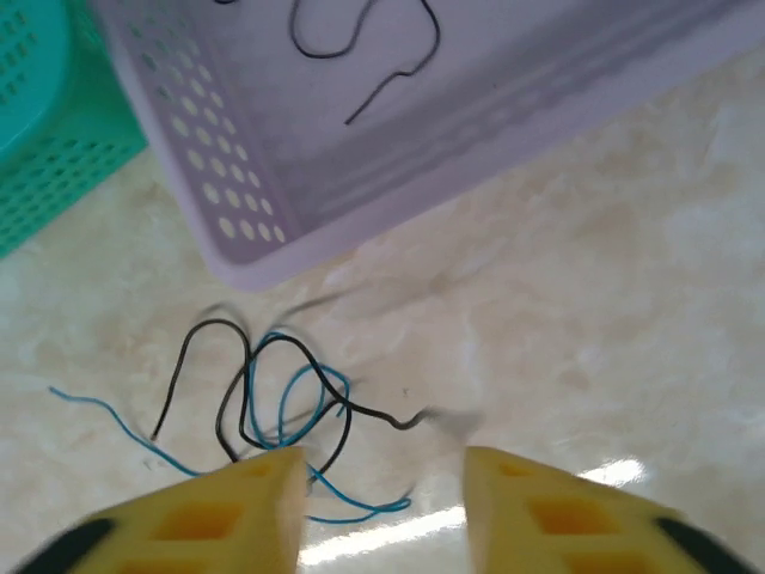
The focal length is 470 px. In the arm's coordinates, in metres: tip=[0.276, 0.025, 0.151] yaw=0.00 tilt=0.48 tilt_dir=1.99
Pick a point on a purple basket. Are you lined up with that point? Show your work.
Purple basket: at (215, 179)
Going straight down, the gripper lands at: (443, 359)
Error right in the image: about -0.085 m
Error up in the image: about 0.078 m
Image right, in the arm's axes = (cos(yaw), sin(yaw)) = (cos(0.00), sin(0.00)) = (1.000, 0.000)
Image up, in the arm's axes = (-sin(yaw), cos(yaw)) = (0.000, 1.000)
Move = error right * image right + error up * image up = -0.085 * (1.000, 0.000) + 0.078 * (0.000, 1.000) = (-0.085, 0.078) m
Target = tip + move = (0.276, 0.025) + (-0.085, 0.078) = (0.191, 0.103) m
Distance to move = sqrt((-0.085)^2 + 0.078^2) = 0.115 m
Lined up (within 0.02 m)? 0.115 >= 0.02, so no
